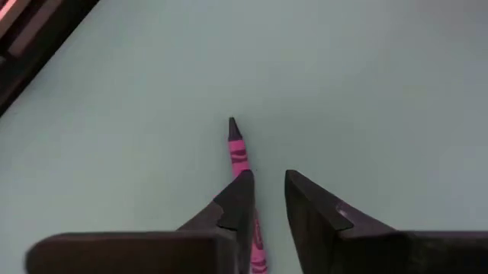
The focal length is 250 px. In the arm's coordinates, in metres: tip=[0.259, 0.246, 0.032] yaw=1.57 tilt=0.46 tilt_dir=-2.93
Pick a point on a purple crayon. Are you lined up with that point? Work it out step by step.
Purple crayon: pixel (236, 141)
Where the gripper would land: (270, 177)
Offset right in the picture ≈ -0.018 m
Offset up in the picture ≈ 0.020 m
Picture right, in the arm's axes = (cos(yaw), sin(yaw)) = (cos(1.57), sin(1.57)) = (0.001, 1.000)
Picture up, in the arm's axes = (-sin(yaw), cos(yaw)) = (-1.000, 0.001)
Move = offset right × picture right + offset up × picture up = -0.018 × (0.001, 1.000) + 0.020 × (-1.000, 0.001) = (-0.020, -0.018) m
Goal = tip + move = (0.259, 0.246) + (-0.020, -0.018) = (0.239, 0.228) m
Length of the move = √((-0.020)² + (-0.018)²) = 0.027 m
Lined up (within 0.02 m)? 0.027 ≥ 0.02, so no
